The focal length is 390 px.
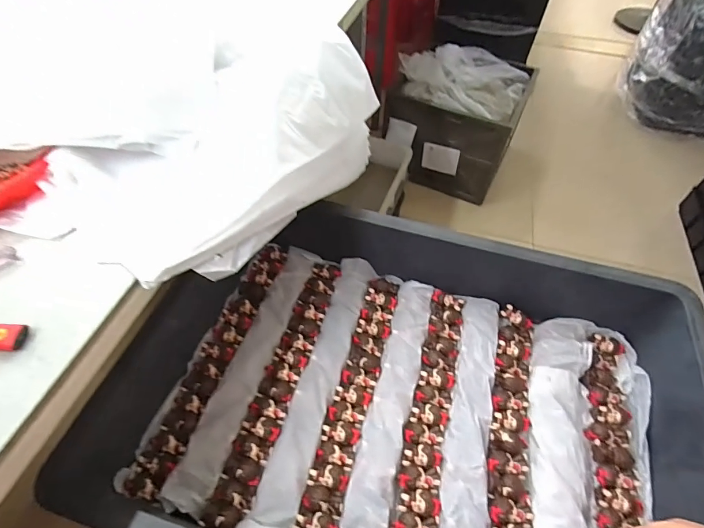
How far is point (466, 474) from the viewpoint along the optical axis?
16.50 inches

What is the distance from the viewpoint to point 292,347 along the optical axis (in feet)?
1.651

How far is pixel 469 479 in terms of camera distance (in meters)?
0.417

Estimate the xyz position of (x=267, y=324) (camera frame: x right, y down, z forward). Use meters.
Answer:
(-0.112, 0.079, 0.513)

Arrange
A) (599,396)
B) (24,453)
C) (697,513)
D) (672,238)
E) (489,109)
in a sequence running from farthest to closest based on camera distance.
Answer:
(672,238) > (489,109) > (599,396) > (697,513) > (24,453)

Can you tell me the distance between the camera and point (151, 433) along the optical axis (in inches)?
17.06

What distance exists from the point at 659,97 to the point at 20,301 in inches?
88.85

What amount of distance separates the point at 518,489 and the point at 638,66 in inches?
84.99

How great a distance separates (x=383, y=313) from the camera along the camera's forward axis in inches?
21.35

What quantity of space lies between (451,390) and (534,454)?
0.110m

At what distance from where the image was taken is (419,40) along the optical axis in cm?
229.4

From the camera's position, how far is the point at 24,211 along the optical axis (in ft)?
1.102

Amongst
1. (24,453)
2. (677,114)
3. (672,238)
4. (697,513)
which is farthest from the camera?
(677,114)

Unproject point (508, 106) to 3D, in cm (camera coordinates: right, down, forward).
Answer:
(51.1, -51.2, 126.8)

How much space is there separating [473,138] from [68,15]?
1061 millimetres

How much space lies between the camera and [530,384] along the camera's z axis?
0.487 m

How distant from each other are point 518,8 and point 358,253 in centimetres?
159.7

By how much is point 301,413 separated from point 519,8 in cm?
183.6

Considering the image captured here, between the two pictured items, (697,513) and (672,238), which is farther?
(672,238)

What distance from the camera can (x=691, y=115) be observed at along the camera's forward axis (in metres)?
1.705

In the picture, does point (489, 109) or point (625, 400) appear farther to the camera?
point (489, 109)

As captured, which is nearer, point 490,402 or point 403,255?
point 490,402

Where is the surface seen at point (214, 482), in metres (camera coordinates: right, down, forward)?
(-0.145, 0.230, 0.408)
